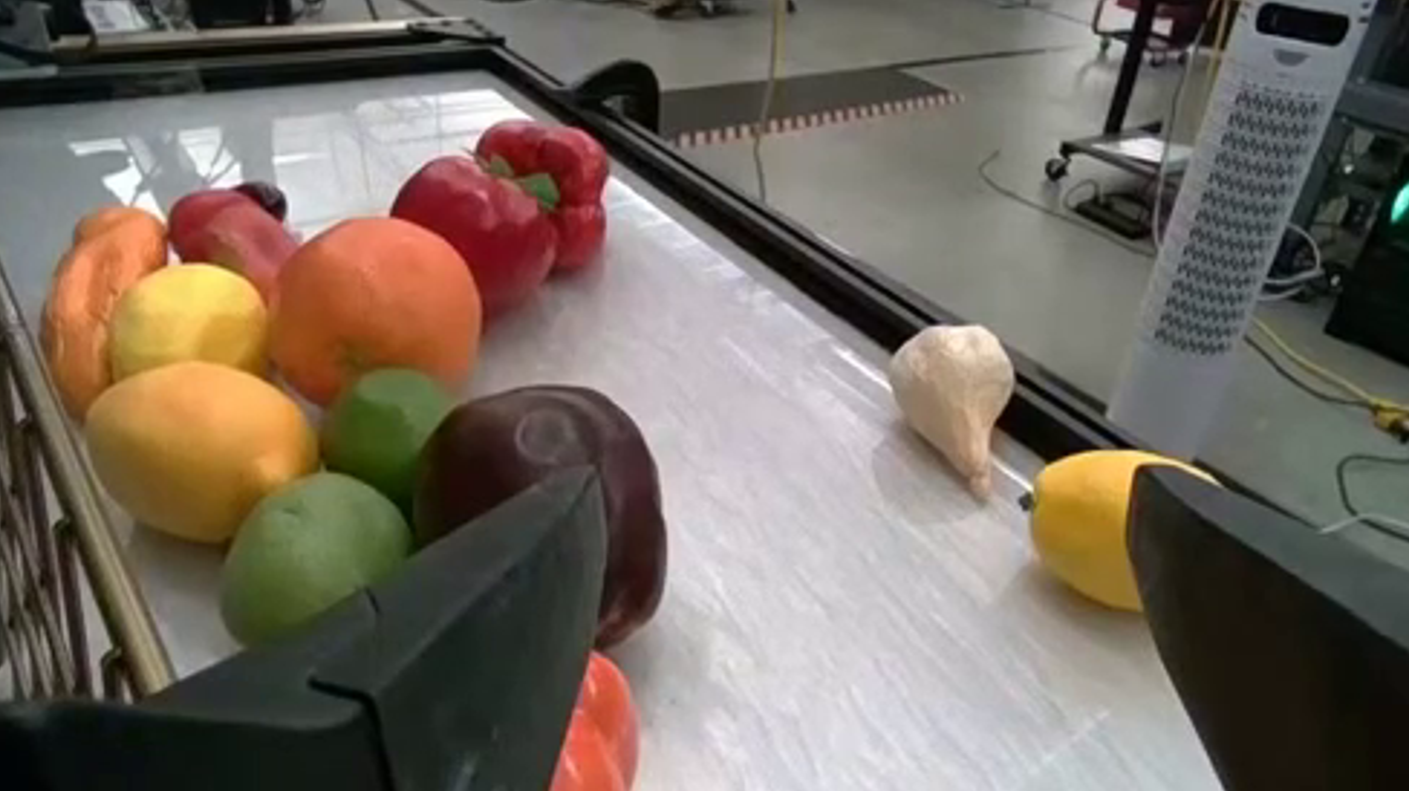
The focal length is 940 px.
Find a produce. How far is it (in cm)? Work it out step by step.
Position in the image: (371, 304)
Opposite edges: (271, 323), (476, 291)
Apparent size = sqrt((476 - 271)**2 + (323 - 291)**2) = 207 px
Real size ~ 7.0 cm
Distance = focal length * real size / apparent size = 940 * 7.0 / 207 = 31.8 cm
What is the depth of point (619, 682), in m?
0.22
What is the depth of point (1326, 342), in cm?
250.7
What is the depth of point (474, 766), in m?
0.07
